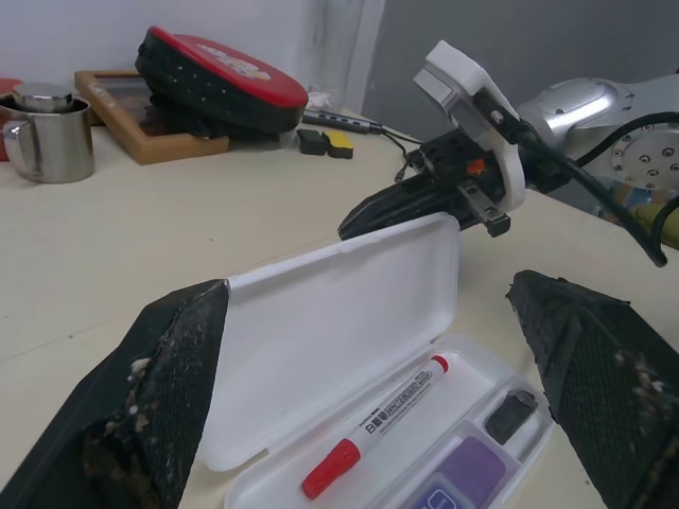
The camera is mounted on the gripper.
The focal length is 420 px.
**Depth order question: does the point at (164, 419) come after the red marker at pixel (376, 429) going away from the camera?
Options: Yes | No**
No

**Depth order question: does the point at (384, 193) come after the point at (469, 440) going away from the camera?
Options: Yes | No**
Yes

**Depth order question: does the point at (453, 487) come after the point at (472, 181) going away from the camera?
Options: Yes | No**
No

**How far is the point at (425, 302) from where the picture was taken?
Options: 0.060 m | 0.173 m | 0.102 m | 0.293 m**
0.293 m

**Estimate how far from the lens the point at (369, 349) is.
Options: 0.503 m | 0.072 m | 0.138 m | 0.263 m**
0.263 m

